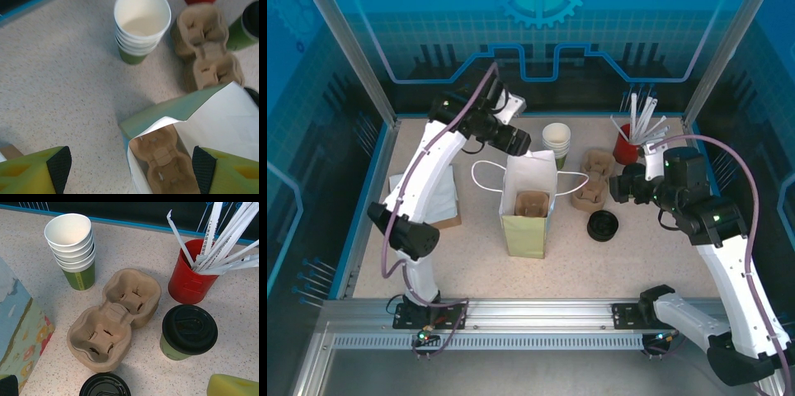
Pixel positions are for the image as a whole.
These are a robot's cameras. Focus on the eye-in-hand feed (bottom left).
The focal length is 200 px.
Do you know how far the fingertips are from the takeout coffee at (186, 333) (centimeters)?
24 centimeters
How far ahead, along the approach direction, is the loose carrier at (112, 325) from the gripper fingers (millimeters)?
252 millimeters
